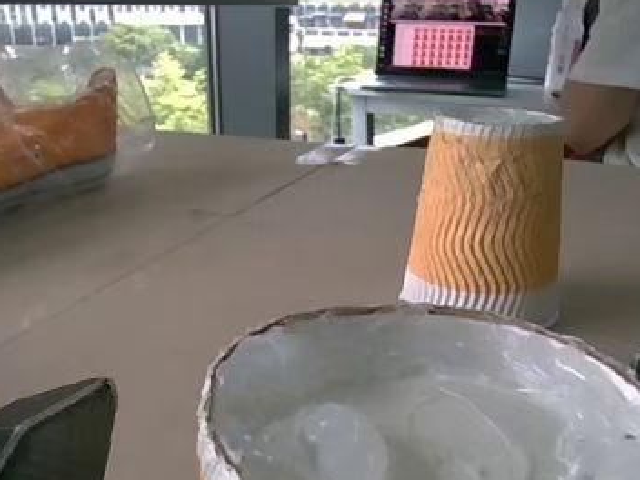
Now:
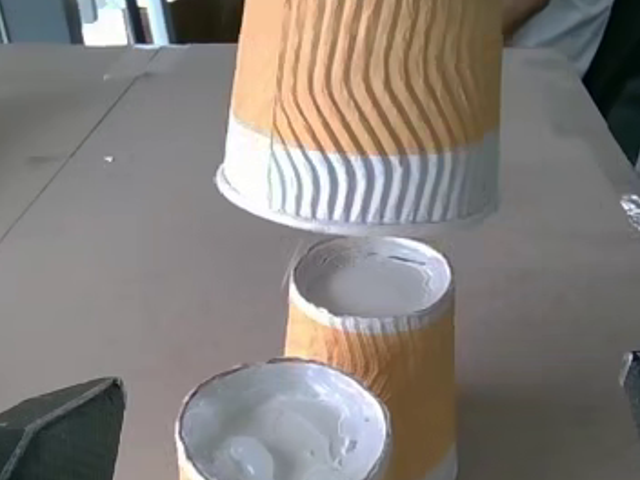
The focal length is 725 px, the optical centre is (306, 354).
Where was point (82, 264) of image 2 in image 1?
[212, 303]
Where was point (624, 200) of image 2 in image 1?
out of view
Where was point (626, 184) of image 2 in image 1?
out of view
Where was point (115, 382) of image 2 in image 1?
on the gripper
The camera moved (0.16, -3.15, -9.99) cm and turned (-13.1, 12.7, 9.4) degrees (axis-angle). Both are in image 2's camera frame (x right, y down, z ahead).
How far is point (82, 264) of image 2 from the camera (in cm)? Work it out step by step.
In image 1: (212, 303)
Lens distortion: small
Corrected for the turn = (212, 303) rotated by (13.1, -12.7, -9.4) degrees = (10, 155)
Disparity in y = 155 − 264 = -109 px
Pixels from centre = 155 − 354 = -199 px
Depth = (focal length × move down − pixels from centre × move ahead) / disparity = (725 × (-3.15) − (-199) × (-9.99)) / (-109) = (-2283.75 − 1988.01) / (-109) = -4271.76 / (-109) = 39.2 cm
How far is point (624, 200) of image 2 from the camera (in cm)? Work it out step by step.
In image 1: out of view, so can't triangulate
Depth by eye ≈ 43.5 cm
